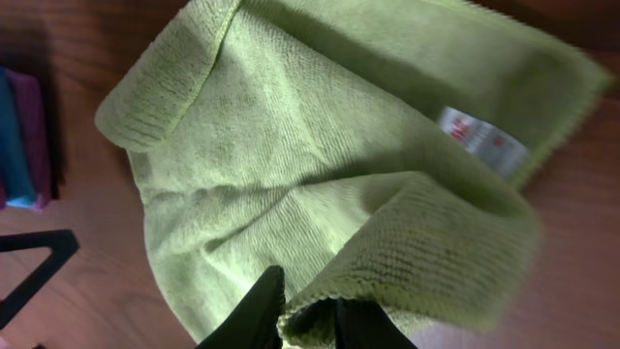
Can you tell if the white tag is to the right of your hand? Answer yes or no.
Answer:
Yes.
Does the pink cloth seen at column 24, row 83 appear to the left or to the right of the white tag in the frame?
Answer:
Left.
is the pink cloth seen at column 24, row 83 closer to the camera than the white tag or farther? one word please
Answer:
Farther.
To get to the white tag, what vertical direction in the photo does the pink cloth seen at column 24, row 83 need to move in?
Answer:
Down.
